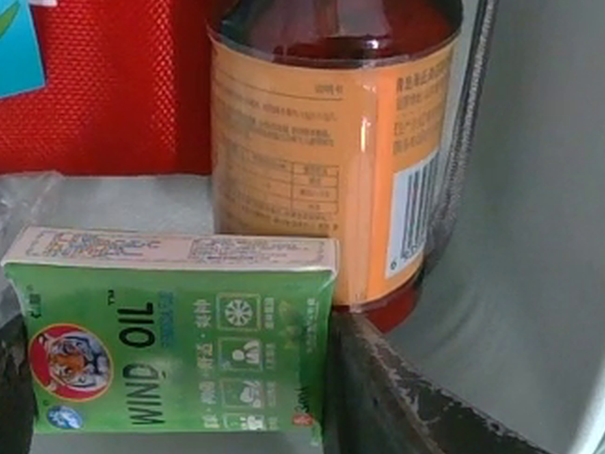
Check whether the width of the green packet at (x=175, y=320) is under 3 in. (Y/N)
Y

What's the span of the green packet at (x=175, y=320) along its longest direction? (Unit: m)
0.050 m

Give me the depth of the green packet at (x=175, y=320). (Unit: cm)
13.1 cm

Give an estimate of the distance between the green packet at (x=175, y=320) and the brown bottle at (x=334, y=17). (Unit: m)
0.054 m

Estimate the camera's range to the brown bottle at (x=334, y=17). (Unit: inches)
4.8 in

